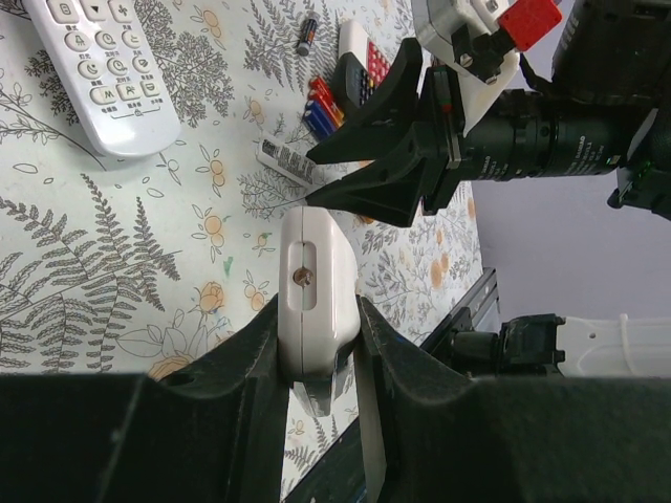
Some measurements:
Say the depth of the surface at column 330, row 353. I need it in centimeters. Approx. 10.1 cm.
As seen in the photo, which lies farther from the camera: the surface at column 438, row 280 or the surface at column 100, row 233? The surface at column 438, row 280.
What's the depth to the surface at column 512, row 181? I need it in centimeters. Approx. 72.4 cm.
Answer this for the image: the surface at column 240, row 350 closer to the camera than the surface at column 651, row 346? Yes.
distance from camera to the surface at column 290, row 385? I need it in centimeters. Approx. 11.1 cm.
dist the surface at column 240, row 350 to the surface at column 290, row 385? I need it in centimeters. Approx. 2.5 cm.
Find the distance between the surface at column 330, row 353 and the surface at column 512, row 181. I need it in centimeters. Approx. 72.0 cm.
